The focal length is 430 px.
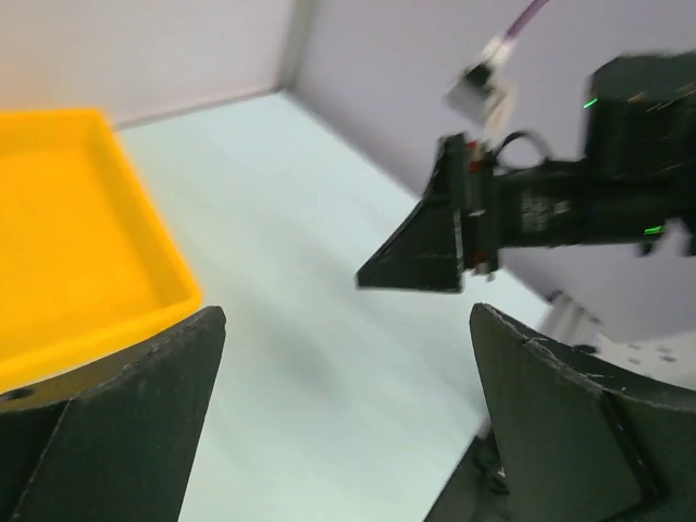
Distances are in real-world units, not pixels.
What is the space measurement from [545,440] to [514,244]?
23.1 cm

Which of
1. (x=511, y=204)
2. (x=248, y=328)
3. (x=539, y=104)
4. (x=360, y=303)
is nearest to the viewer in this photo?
(x=511, y=204)

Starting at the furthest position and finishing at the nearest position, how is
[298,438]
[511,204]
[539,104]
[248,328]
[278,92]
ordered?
[278,92] > [539,104] > [248,328] > [298,438] > [511,204]

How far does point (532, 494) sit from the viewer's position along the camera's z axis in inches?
3.97

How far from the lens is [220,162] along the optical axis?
69.5 cm

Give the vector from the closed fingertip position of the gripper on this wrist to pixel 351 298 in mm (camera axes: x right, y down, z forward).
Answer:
(2, 31, 460)

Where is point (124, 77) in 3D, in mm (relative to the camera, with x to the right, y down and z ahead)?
(-357, -293, 660)

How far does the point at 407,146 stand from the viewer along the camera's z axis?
0.851 metres

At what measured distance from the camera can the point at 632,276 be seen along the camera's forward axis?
0.701 metres

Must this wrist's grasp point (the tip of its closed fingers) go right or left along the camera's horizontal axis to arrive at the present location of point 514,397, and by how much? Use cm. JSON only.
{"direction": "right", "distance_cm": 4.4}

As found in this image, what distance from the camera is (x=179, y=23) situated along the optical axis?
67.1cm

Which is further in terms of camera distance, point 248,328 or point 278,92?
point 278,92

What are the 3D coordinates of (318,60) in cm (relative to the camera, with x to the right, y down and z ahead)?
(-7.1, -43.0, 89.0)

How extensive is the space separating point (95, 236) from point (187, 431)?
509 millimetres

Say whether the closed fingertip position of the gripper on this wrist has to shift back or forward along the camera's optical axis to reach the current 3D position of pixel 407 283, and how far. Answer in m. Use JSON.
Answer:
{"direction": "forward", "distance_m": 0.147}

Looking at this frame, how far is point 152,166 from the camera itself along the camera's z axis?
64.2 cm

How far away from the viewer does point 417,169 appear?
2.792 feet

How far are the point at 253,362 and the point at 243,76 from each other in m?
0.611

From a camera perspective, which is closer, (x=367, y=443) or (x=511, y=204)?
(x=511, y=204)

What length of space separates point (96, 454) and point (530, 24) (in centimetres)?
74.4

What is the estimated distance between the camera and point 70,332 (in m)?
0.450

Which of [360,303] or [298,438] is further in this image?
[360,303]

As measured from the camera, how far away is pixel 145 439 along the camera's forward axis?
92 mm

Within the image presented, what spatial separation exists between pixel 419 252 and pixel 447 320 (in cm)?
37.8

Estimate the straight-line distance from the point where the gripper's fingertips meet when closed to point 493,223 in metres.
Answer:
0.174

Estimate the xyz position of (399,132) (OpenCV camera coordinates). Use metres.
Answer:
(0.096, -0.264, 0.847)

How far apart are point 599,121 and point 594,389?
231 millimetres
